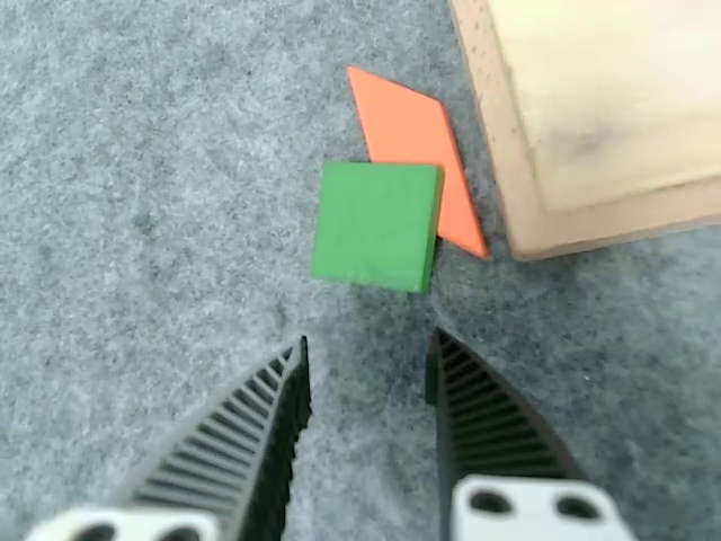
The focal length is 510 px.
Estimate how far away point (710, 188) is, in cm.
13.2
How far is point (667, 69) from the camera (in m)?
0.140
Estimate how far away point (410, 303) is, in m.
0.146
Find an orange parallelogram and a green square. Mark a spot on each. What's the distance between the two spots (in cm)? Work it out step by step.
Orange parallelogram: at (407, 124), depth ≈ 15.4 cm
Green square: at (379, 207), depth ≈ 14.4 cm
Offset across the image ≈ 2.8 cm
Depth offset = 15.4 - 14.4 = 1.0 cm
Distance = √(offset across the image² + depth offset²) = √(2.8² + 1.0²) = 3.0 cm
